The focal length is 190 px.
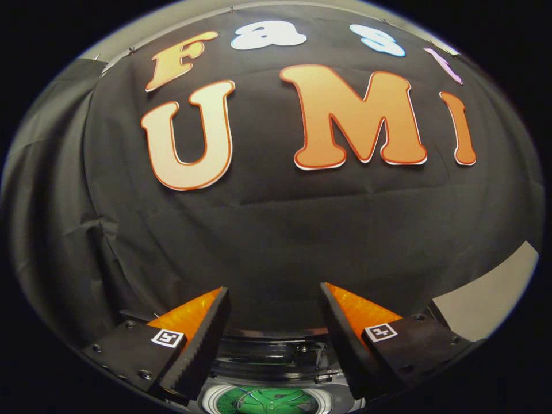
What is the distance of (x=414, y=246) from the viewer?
1.431 ft

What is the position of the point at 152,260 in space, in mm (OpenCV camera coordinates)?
(-457, 223, 563)

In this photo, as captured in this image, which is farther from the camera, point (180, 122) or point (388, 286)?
point (388, 286)

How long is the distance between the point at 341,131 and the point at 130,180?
0.64 m

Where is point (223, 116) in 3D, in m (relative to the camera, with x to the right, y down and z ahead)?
(-0.124, -0.252, 0.395)

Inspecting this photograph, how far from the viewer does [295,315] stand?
1.813 ft

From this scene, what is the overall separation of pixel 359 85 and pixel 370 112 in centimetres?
9.4

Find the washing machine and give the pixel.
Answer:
(273,368)

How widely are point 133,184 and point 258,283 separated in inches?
21.62

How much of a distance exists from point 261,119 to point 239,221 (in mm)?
289

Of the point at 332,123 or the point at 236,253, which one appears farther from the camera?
the point at 236,253

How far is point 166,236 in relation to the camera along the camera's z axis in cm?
52.6

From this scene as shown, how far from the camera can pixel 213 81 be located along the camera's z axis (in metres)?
0.37

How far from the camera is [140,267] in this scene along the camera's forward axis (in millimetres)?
527

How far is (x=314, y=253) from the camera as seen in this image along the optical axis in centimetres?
47.1

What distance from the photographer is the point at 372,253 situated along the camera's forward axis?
454 mm

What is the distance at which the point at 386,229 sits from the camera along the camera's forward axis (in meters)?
0.43
